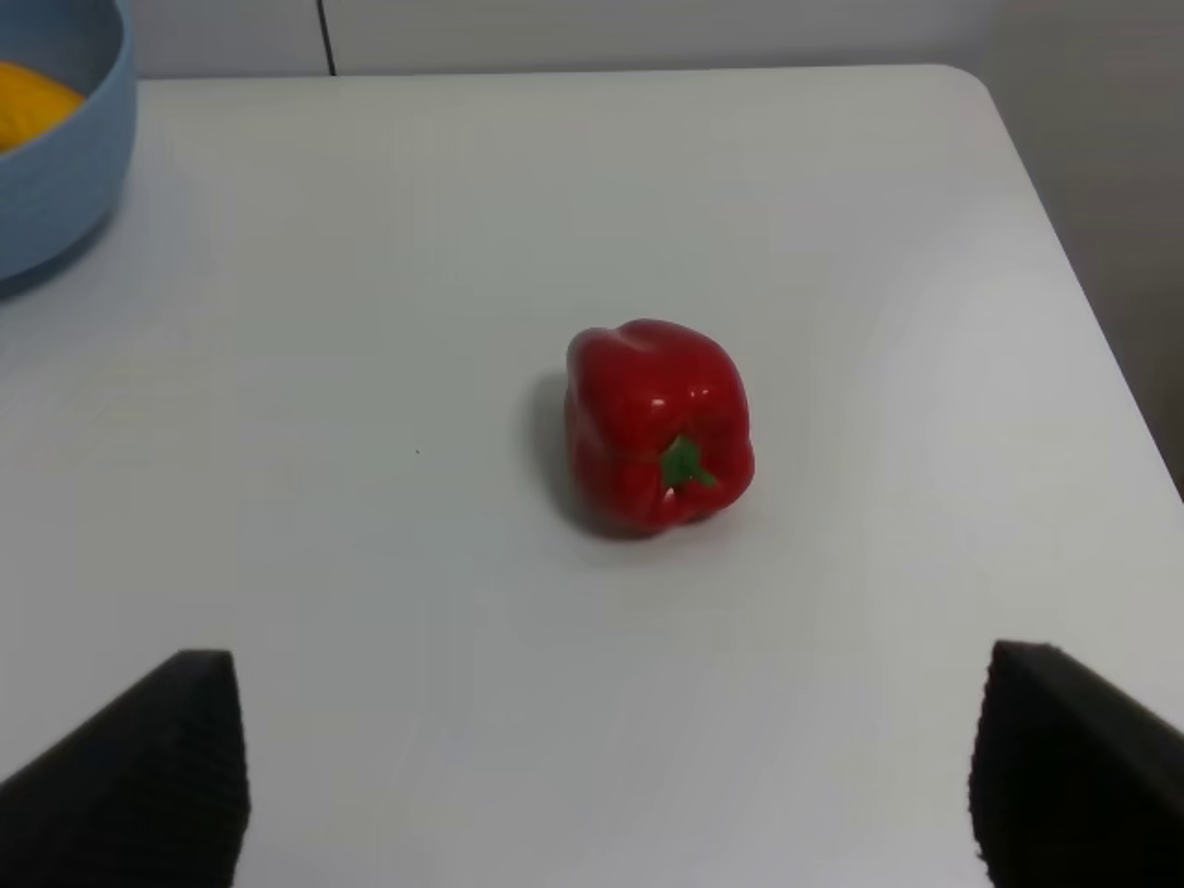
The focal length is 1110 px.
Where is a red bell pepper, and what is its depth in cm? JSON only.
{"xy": [659, 448], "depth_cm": 43.6}
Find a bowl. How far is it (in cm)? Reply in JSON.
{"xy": [63, 176], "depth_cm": 49.2}
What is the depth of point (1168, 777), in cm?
9.0
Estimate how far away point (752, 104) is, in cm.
66.3
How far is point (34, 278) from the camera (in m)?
0.57
